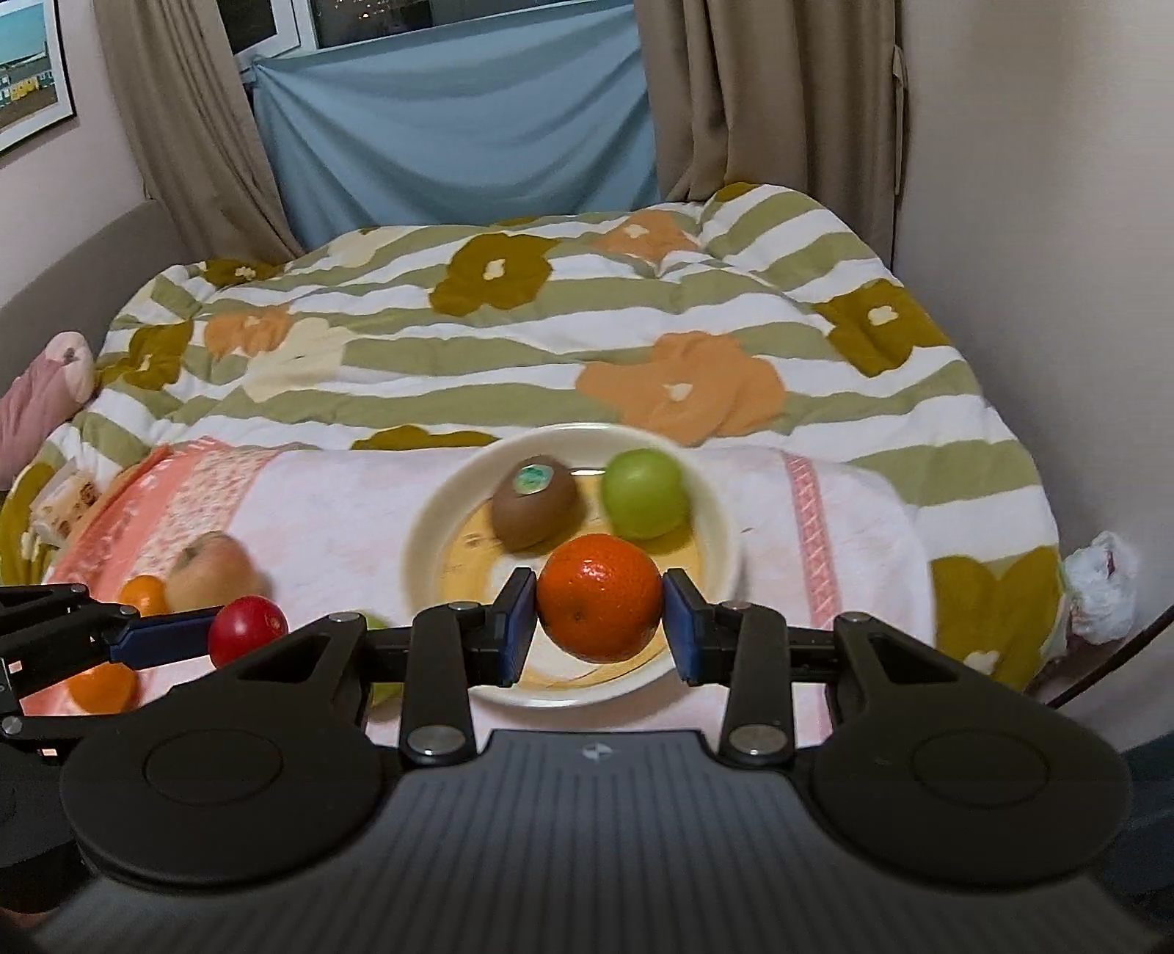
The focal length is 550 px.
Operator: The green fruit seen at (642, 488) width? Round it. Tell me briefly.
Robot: Somewhere near 0.05m.
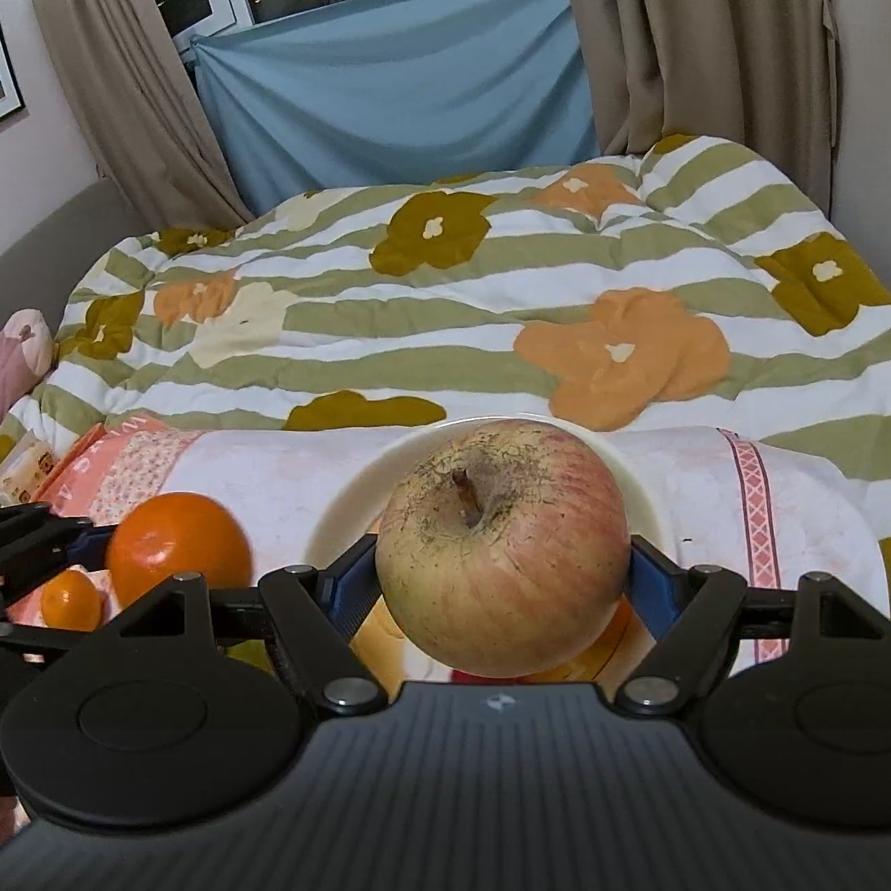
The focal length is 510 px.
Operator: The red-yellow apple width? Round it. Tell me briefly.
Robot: Somewhere near 0.06m.
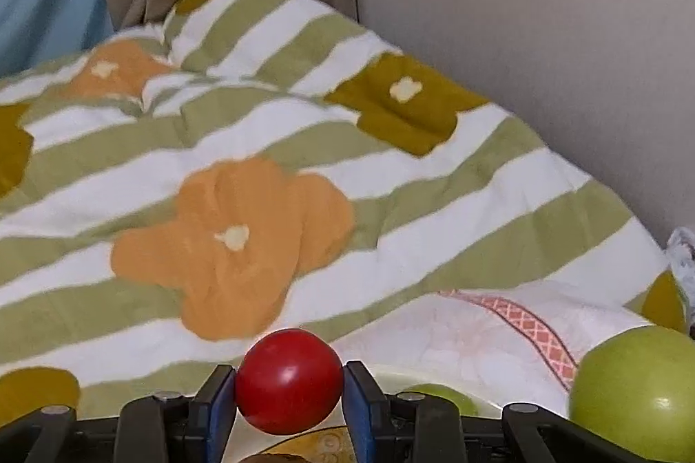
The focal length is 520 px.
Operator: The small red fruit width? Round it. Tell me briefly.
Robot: Somewhere near 0.03m.
